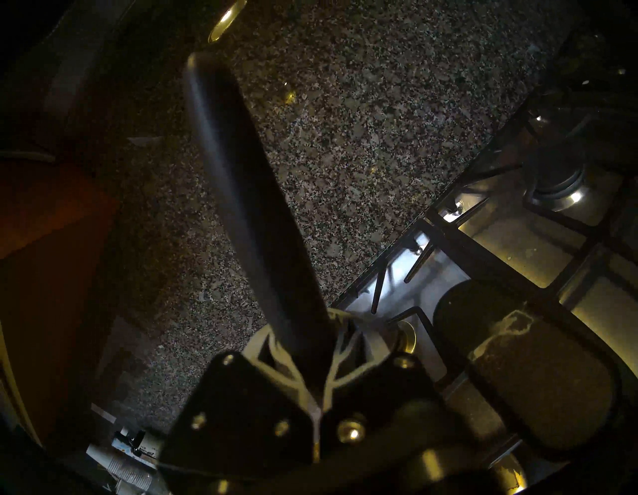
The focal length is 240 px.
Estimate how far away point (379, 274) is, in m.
0.377
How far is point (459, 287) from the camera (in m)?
0.100
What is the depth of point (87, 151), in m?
0.380
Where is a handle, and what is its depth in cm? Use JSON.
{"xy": [253, 210], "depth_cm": 7.4}
